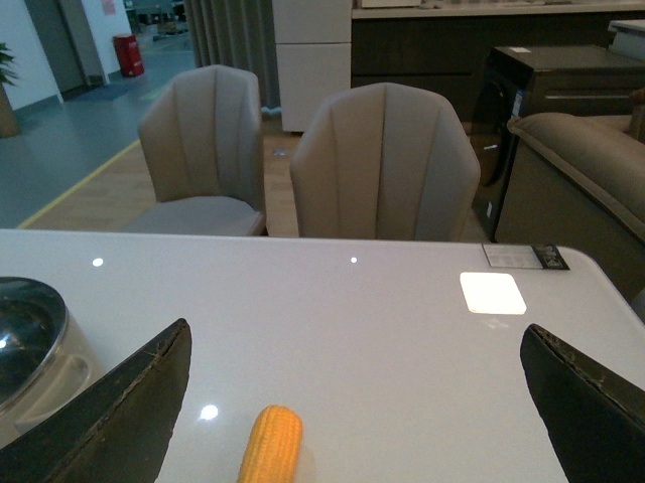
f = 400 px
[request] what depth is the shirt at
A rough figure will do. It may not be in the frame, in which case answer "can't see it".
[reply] can't see it
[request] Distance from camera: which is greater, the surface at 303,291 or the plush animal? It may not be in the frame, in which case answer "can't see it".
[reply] can't see it
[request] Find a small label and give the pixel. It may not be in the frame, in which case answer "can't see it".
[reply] 524,256
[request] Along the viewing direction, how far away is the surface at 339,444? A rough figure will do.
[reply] approximately 44 cm
